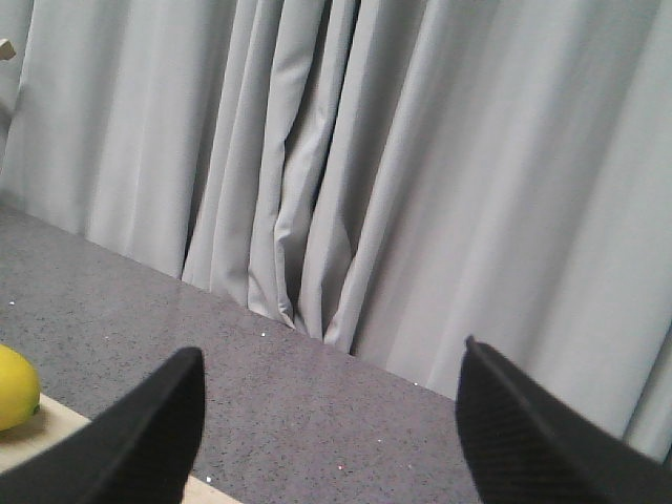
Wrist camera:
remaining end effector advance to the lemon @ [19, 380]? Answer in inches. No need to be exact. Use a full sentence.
The axial distance from the jaws to the lemon @ [19, 380] is 9 in.
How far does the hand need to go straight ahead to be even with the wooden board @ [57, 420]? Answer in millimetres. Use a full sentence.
Along where the gripper points, the separation between its tips and the wooden board @ [57, 420] is 256 mm.
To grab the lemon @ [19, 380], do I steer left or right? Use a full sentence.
Measured against the claw, the lemon @ [19, 380] lies left.
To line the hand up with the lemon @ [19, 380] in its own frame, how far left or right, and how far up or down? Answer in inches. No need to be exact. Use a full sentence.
The sideways and vertical offset from the gripper's axis to the lemon @ [19, 380] is 9 in left and 6 in down.
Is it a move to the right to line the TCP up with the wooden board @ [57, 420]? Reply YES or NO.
NO
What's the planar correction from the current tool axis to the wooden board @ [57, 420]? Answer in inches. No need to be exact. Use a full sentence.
The sideways and vertical offset from the gripper's axis to the wooden board @ [57, 420] is 9 in left and 9 in down.
